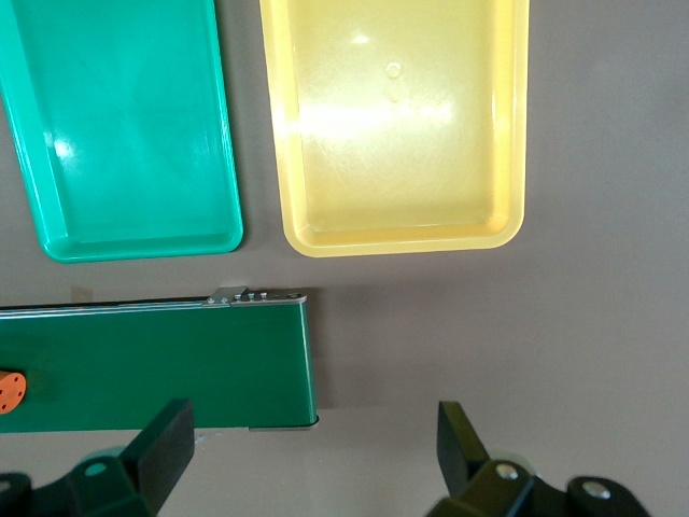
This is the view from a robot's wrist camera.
Query: 300 mm: is the green tray at pixel (120, 129) farther than that from the camera?
A) Yes
B) No
Result: A)
Query: Give me the range from the camera to the belt at pixel (151, 367).
A) 207 mm
B) 722 mm
C) 314 mm
D) 476 mm
Result: D)
Query: Which is further into the scene, pixel (55, 280) or the yellow tray at pixel (398, 117)?
A) pixel (55, 280)
B) the yellow tray at pixel (398, 117)
Result: A)
